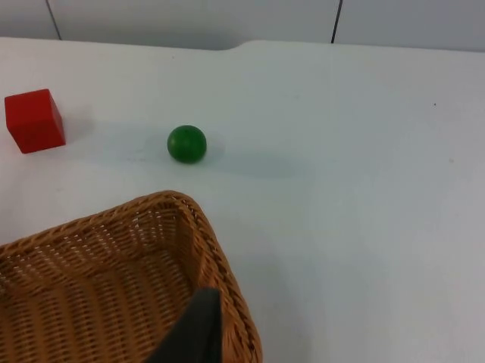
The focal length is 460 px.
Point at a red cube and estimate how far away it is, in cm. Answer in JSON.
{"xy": [34, 121], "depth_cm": 51.0}
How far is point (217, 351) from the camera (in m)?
0.103
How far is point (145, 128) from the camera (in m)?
0.572
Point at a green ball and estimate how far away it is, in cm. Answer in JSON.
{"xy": [186, 143], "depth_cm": 51.5}
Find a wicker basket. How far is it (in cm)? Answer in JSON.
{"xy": [95, 287], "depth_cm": 43.8}
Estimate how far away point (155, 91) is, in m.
0.610
